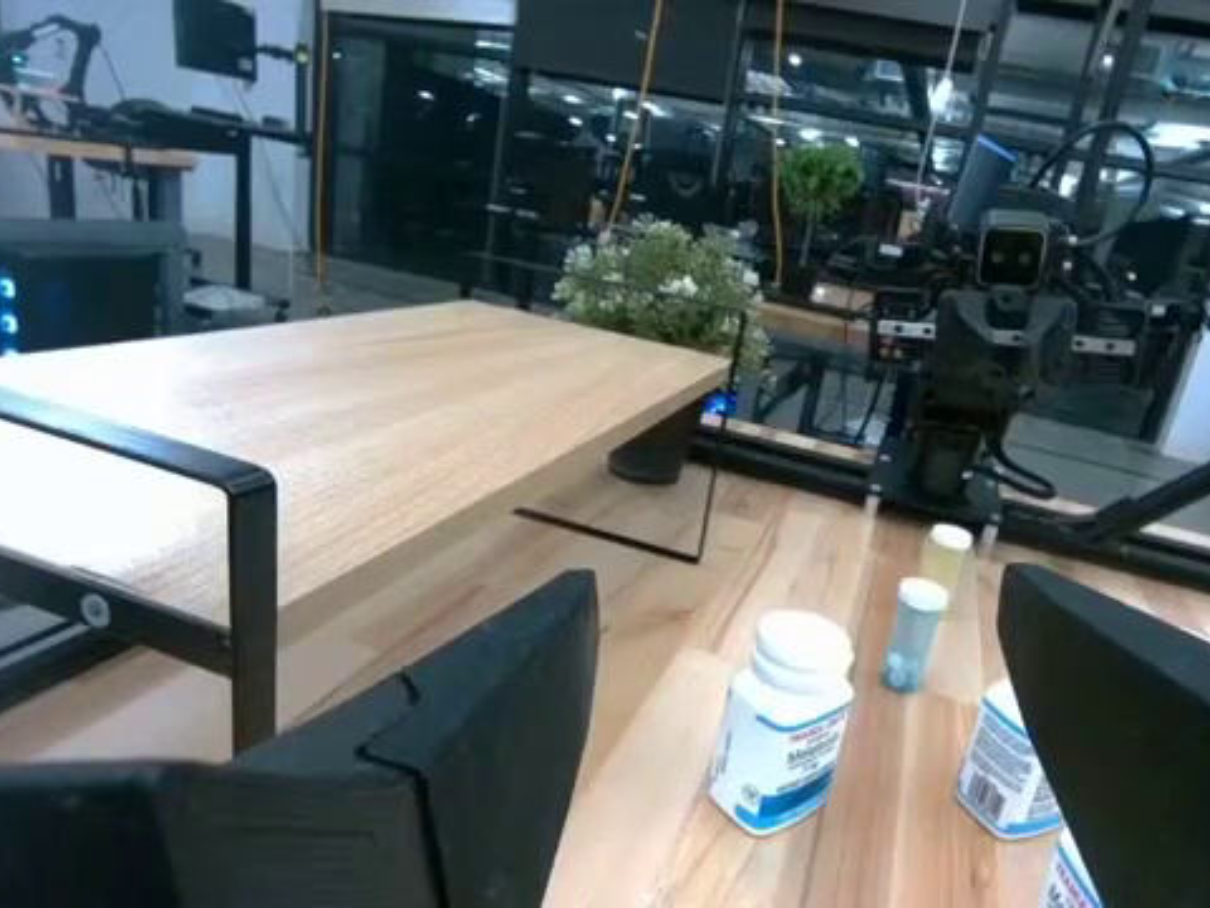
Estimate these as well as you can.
> Does the width of the white bottle seen at [792, 692] fall short of 8.3 cm?
A: Yes
B: No
A
> Up or down in the image: which way must the potted plant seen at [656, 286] move to reach the white bottle seen at [792, 692]?
A: up
B: down
B
> Locate the small bottle seen at [921, 601] first; is the potted plant on its left or right side in the image?
A: right
B: left
B
> with the small bottle seen at [921, 601] as reference, is the potted plant up or down in the image
A: up
B: down
A
> The white bottle seen at [792, 692] is staying where it is; to get the potted plant there, must it go farther from the camera or closer to it?
A: closer
B: farther
A
> Which direction must the white bottle seen at [792, 692] be moved, horizontally, to be centred in the photograph?
A: left
B: right
A
